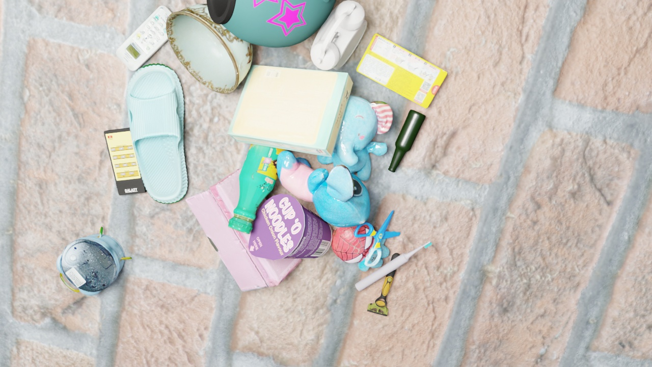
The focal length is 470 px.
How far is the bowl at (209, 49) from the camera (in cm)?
82.1
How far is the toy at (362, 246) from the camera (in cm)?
93.9
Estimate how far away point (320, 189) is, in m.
0.785
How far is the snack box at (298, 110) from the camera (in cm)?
81.9
